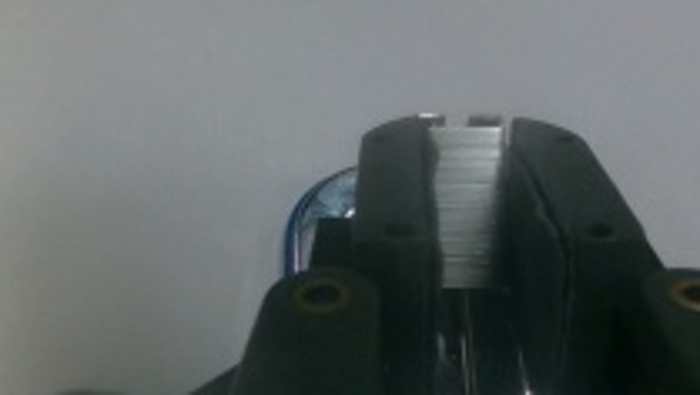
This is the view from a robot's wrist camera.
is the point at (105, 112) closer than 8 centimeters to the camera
no

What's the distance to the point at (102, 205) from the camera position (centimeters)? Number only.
15.2

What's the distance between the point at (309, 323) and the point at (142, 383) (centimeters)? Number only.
8.1

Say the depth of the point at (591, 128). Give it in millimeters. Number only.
161

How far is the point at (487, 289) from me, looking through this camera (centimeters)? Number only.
9.6

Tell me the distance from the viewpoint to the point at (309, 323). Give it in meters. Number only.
0.067

